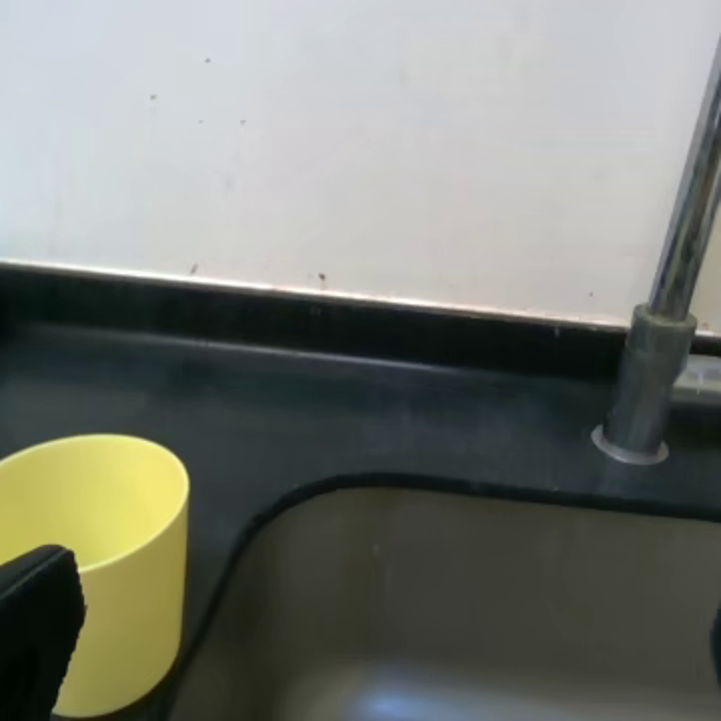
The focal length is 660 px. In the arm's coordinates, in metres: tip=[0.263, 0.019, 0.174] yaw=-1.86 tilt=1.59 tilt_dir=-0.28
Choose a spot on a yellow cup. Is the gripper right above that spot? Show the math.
Yellow cup: at (87, 493)
Spot straight below the gripper: below the picture
Gap right in the picture ~ -0.123 m
Gap up in the picture ~ 0.129 m
Picture right, in the arm's axes = (cos(yaw), sin(yaw)) = (cos(-1.86), sin(-1.86)) = (-0.285, -0.958)
Picture up, in the arm's axes = (-sin(yaw), cos(yaw)) = (0.958, -0.285)
Move = gap right * picture right + gap up * picture up = -0.123 * (-0.285, -0.958) + 0.129 * (0.958, -0.285) = (0.159, 0.081) m
Target = tip + move = (0.263, 0.019) + (0.159, 0.081) = (0.422, 0.100) m
Distance to move = sqrt(0.159**2 + 0.081**2) = 0.178 m
Lined up (within 0.02 m)? 0.178 >= 0.02, so no
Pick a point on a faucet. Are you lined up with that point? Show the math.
Faucet: at (669, 379)
Spot straight below the gripper: below the picture
Gap right in the picture ~ 0.155 m
Gap up in the picture ~ 0.263 m
Picture right, in the arm's axes = (cos(yaw), sin(yaw)) = (cos(-1.86), sin(-1.86)) = (-0.285, -0.958)
Picture up, in the arm's axes = (-sin(yaw), cos(yaw)) = (0.958, -0.285)
Move = gap right * picture right + gap up * picture up = 0.155 * (-0.285, -0.958) + 0.263 * (0.958, -0.285) = (0.208, -0.223) m
Target = tip + move = (0.263, 0.019) + (0.208, -0.223) = (0.471, -0.204) m
Distance to move = sqrt(0.208**2 + (-0.223)**2) = 0.305 m
Lined up (within 0.02 m)? 0.305 >= 0.02, so no
